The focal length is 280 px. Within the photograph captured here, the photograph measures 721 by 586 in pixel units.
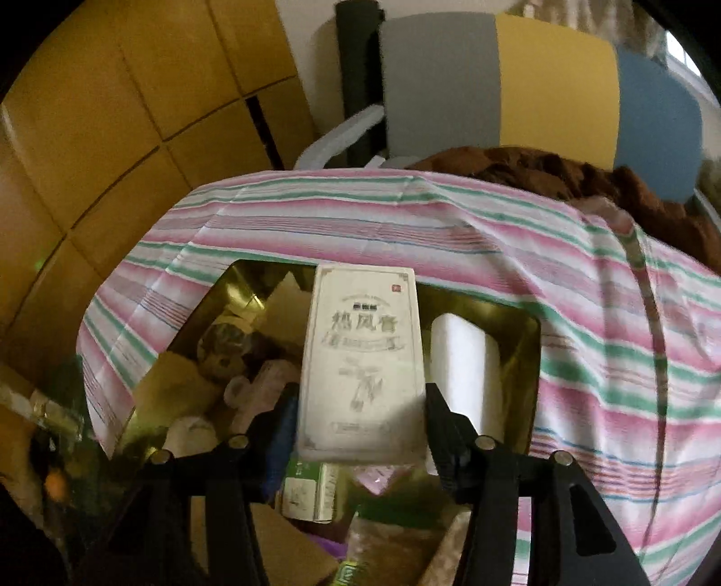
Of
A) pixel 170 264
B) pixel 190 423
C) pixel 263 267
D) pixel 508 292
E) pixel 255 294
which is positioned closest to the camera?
pixel 190 423

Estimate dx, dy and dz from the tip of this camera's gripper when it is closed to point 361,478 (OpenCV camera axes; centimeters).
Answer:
(0.0, 5.7, 1.1)

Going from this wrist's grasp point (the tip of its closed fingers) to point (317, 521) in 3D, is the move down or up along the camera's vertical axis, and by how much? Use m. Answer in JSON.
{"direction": "down", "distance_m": 0.082}

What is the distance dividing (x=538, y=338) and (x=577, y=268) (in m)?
0.156

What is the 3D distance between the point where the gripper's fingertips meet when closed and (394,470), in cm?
5.6

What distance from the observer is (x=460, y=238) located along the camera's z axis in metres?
0.265

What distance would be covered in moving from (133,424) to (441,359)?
256mm

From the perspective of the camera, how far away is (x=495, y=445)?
7.5cm

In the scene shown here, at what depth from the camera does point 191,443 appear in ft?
0.510

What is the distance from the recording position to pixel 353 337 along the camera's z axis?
0.384 feet

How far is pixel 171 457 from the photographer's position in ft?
0.212

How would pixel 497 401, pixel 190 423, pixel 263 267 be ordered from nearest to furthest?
pixel 497 401 < pixel 190 423 < pixel 263 267

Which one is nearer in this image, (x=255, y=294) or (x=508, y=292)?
(x=508, y=292)

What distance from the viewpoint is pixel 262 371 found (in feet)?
0.648

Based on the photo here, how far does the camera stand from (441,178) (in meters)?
0.344

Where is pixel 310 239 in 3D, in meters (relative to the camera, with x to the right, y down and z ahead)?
(-0.058, -0.092, 0.323)

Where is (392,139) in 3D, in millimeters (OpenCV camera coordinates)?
(112, -586, 789)

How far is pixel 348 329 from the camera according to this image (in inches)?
4.68

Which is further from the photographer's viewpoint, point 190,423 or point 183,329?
point 183,329

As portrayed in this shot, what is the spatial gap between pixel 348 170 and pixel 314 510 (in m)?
0.455

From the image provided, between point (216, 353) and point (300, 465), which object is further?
point (216, 353)

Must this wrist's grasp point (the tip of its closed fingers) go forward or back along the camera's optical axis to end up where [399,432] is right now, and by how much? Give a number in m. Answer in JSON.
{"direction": "back", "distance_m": 0.030}

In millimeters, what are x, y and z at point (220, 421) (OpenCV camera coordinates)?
(-115, 88, 197)

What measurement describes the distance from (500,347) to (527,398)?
60 mm

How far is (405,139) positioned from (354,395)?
2.988 feet

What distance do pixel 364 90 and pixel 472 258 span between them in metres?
0.904

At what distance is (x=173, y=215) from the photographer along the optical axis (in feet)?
1.719
